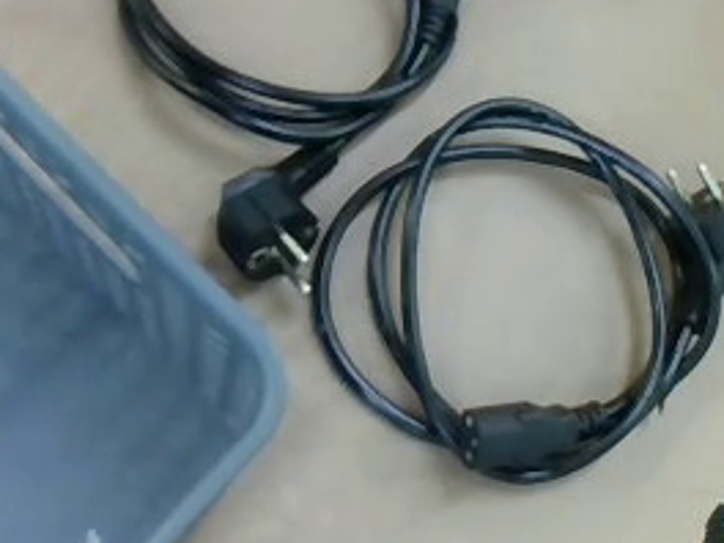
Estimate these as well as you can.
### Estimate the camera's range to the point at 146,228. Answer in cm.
27.7

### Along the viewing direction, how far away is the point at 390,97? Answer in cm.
42.0

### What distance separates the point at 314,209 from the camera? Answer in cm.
42.0

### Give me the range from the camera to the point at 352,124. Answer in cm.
41.8

